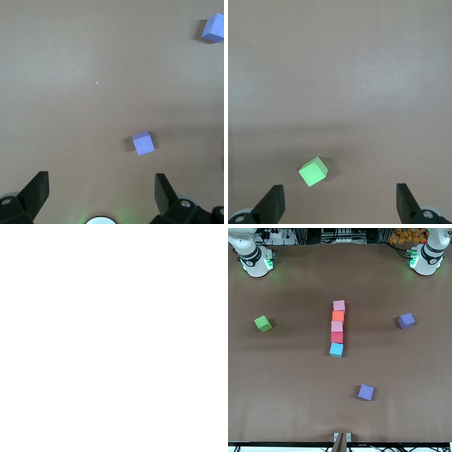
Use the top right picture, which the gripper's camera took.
Which way must you shift to be aligned with the green cube @ (313, 171): left or right? -> left
By how much should the gripper move forward to bring its tips level with the green cube @ (313, 171)? [m] -> about 0.396 metres
